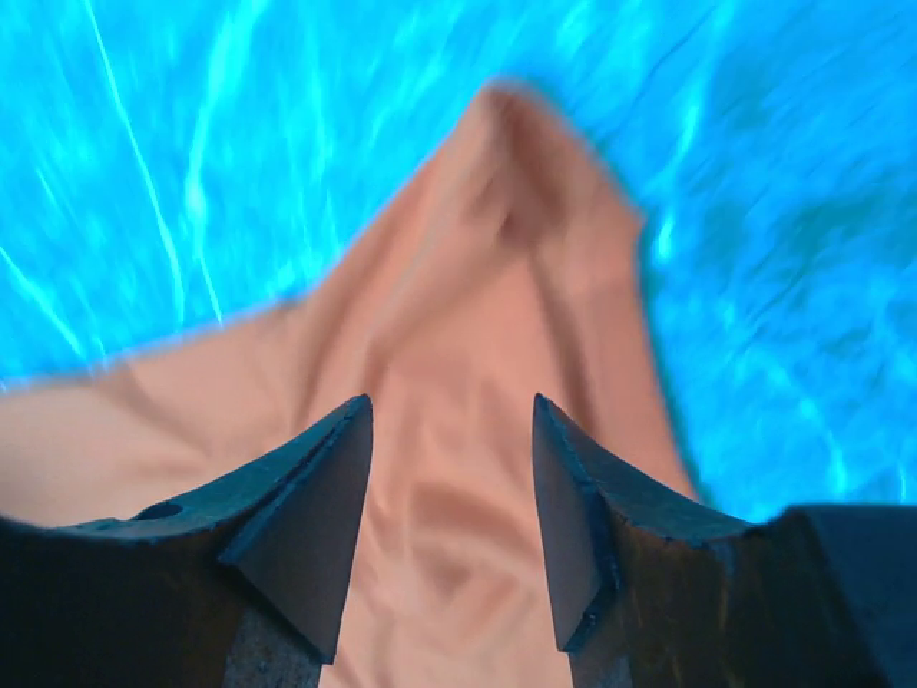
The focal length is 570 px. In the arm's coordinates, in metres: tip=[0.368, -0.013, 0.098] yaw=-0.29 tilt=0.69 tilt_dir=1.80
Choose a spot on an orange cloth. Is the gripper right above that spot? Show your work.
Orange cloth: pixel (489, 293)
Where the gripper would land: (539, 331)
Gap right in the image ≈ -0.019 m
Gap up in the image ≈ 0.015 m
Image right, in the arm's axes = (cos(yaw), sin(yaw)) = (cos(-0.29), sin(-0.29)) = (0.958, -0.286)
Image up, in the arm's axes = (-sin(yaw), cos(yaw)) = (0.286, 0.958)
Move = gap right × image right + gap up × image up = -0.019 × (0.958, -0.286) + 0.015 × (0.286, 0.958) = (-0.014, 0.020) m
Target = tip + move = (0.368, -0.013) + (-0.014, 0.020) = (0.354, 0.007) m
Distance to move = √((-0.014)² + 0.020²) = 0.024 m
Lined up (within 0.02 m)? 0.024 ≥ 0.02, so no
